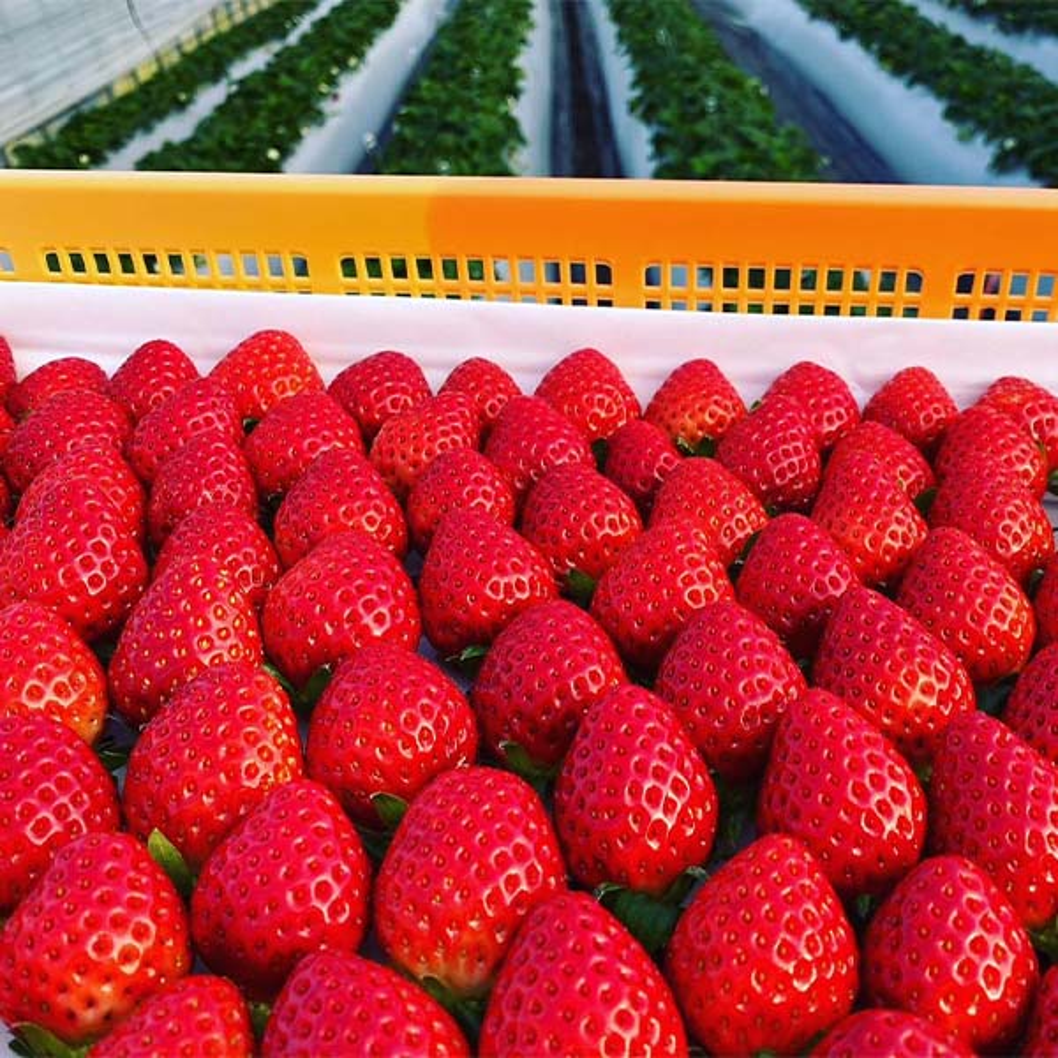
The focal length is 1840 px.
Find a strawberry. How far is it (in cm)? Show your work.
Position in the image: (464, 877)
Endpoints: (420, 979), (508, 773)
Span in pixels = sqrt((508 - 420)^2 + (979 - 773)^2) = 224 px
Physical span ≈ 4.1 cm
Depth = focal length * physical span / span in pixels = 1840 * 4.1 / 224 = 33.7 cm
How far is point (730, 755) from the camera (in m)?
0.371
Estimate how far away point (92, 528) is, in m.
0.426
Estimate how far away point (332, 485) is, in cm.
43.9
